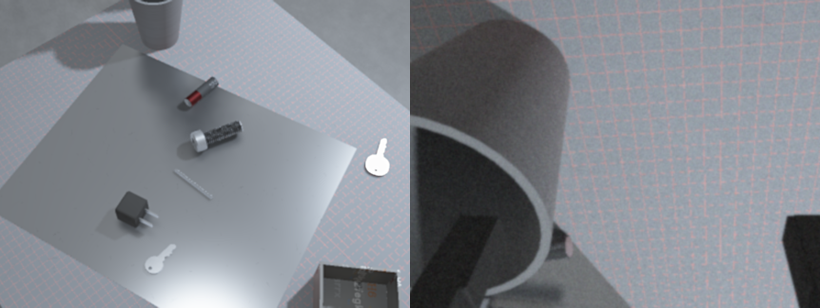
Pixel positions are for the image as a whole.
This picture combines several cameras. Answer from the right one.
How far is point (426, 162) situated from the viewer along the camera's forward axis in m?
0.184

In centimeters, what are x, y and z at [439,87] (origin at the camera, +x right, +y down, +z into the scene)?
(-4.9, -1.9, 12.6)

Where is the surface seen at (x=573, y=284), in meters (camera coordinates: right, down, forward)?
(-0.029, 0.092, 0.305)

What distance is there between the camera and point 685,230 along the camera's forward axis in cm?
26.4

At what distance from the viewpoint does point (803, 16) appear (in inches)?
6.97

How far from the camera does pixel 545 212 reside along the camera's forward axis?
127 mm

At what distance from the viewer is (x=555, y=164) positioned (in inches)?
5.82

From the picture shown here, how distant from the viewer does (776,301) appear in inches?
11.87

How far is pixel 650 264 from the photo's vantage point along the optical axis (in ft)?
0.940

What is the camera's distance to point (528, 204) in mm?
173
